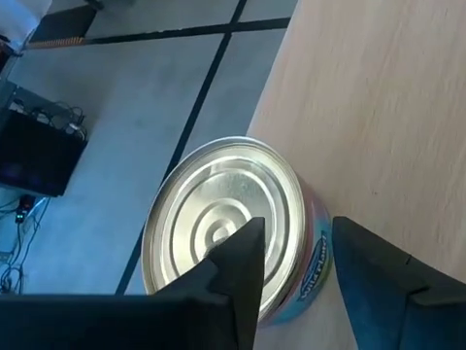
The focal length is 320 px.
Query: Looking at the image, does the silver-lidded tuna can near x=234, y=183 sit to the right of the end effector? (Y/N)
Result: N
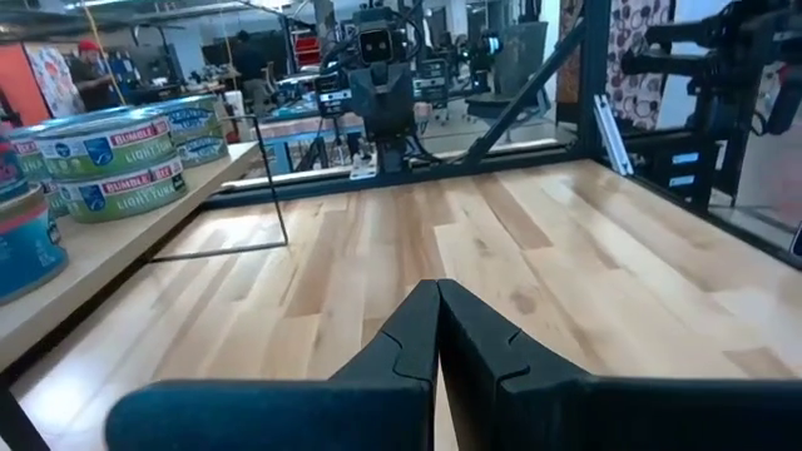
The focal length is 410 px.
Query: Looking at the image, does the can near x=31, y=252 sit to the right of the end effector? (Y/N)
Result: N
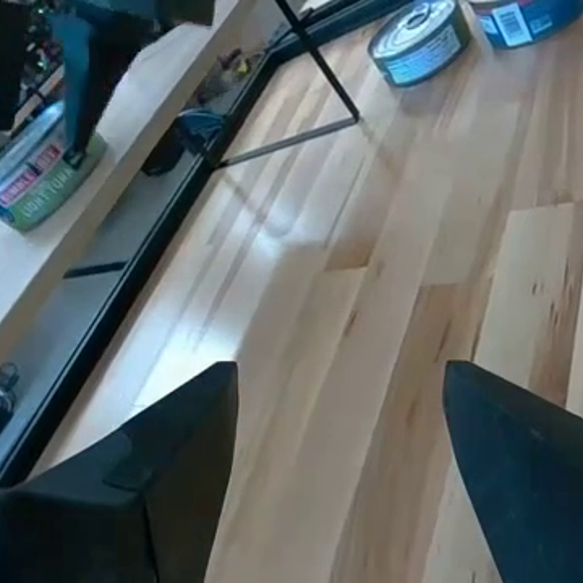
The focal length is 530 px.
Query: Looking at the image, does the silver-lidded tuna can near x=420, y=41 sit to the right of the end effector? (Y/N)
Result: Y
